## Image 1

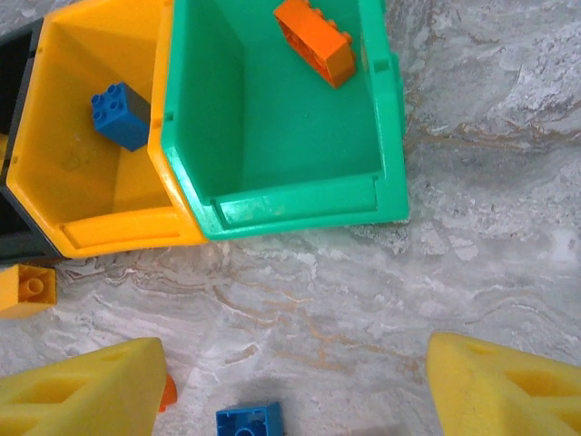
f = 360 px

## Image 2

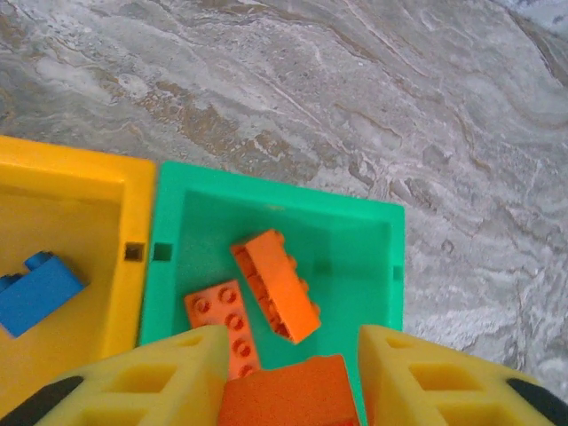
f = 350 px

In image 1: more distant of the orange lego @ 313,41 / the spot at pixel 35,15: spot at pixel 35,15
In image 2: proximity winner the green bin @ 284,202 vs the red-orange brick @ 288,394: red-orange brick
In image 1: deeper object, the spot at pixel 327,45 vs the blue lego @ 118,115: blue lego @ 118,115
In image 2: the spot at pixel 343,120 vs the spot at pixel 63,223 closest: spot at pixel 63,223
